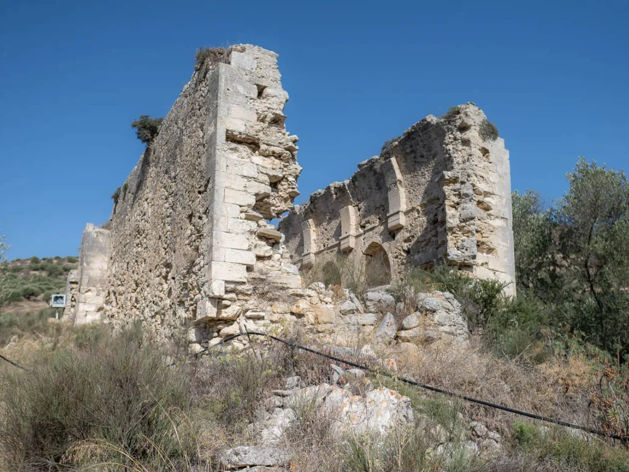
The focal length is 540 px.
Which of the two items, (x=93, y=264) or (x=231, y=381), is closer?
(x=231, y=381)

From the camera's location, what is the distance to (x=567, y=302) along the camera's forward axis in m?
12.3

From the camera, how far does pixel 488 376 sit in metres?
5.65

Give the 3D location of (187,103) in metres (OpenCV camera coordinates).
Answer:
(-2.19, -2.29, 9.33)

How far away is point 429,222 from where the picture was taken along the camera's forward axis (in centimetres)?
1201

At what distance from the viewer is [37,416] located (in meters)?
4.19

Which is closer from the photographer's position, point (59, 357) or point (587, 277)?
point (59, 357)

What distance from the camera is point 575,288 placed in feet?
41.9

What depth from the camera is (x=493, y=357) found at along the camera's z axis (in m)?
6.46

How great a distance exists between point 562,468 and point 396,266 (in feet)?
29.6

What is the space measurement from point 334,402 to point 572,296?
33.0 ft

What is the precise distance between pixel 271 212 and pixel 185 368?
2921mm

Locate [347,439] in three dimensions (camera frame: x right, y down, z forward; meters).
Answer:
(0.25, 1.50, 3.97)

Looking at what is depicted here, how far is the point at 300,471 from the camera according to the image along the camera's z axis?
3.78m

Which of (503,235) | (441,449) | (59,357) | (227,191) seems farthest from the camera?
(503,235)

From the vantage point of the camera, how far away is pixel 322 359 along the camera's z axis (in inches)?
224

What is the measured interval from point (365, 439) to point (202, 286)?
3908 millimetres

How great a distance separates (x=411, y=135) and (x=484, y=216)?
3.50m

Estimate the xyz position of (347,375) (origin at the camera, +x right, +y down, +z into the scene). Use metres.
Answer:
(0.32, 1.37, 5.25)

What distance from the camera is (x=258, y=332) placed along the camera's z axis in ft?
20.9

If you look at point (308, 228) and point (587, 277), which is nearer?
point (587, 277)

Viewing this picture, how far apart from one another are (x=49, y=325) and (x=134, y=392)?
10.1 metres

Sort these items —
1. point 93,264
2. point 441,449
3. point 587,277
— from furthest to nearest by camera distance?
point 93,264 > point 587,277 > point 441,449
